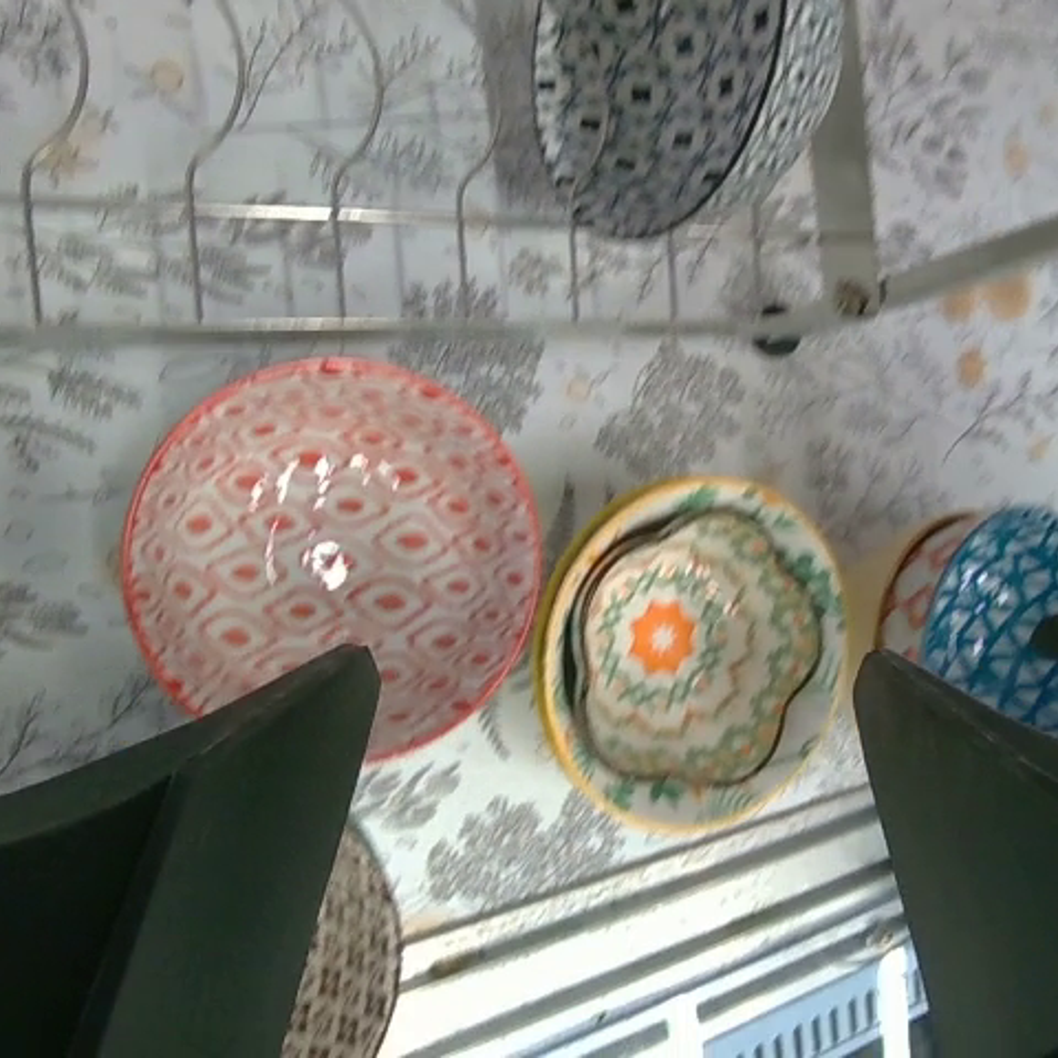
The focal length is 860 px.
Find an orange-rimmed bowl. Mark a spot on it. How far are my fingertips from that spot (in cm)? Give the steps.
Where the fingertips would meet: at (610, 647), depth ~ 14.9 cm
Orange-rimmed bowl: at (333, 501), depth ~ 28.8 cm
Ahead = object depth - fingertip depth = 28.8 - 14.9 = 13.9 cm
Right of the fingertips ~ -9.7 cm
Down from the fingertips ~ -3.2 cm
Distance = sqrt(ahead**2 + right**2 + down**2) = sqrt(13.9**2 + (-9.7)**2 + (-3.2)**2) = 17.2 cm
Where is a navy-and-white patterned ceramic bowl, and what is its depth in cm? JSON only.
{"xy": [677, 109], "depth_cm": 28.9}
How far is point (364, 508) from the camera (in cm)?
29.3
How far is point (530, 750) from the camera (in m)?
0.335
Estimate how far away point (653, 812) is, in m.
0.294
